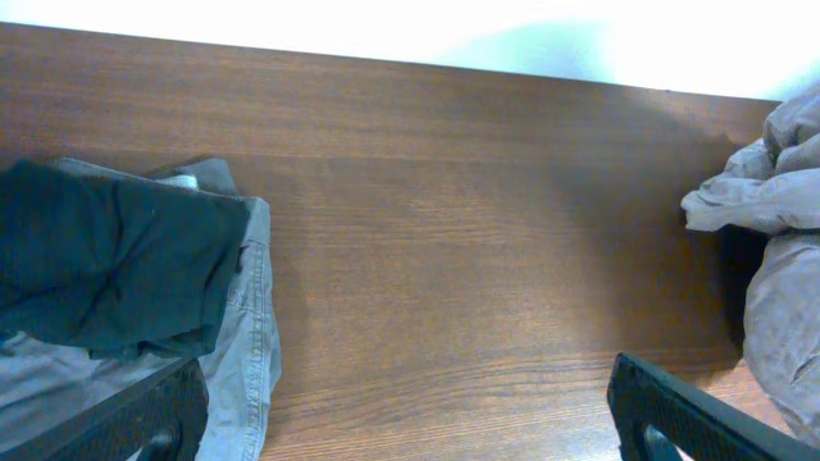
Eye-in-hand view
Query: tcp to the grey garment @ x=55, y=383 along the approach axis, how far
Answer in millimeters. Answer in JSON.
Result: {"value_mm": 139}
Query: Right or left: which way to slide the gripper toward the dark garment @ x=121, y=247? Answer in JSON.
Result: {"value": "left"}
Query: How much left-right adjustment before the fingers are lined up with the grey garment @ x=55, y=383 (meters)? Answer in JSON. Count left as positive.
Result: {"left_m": 0.247}
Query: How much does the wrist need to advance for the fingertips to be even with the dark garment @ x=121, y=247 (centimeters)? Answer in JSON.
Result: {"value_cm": 18.9}
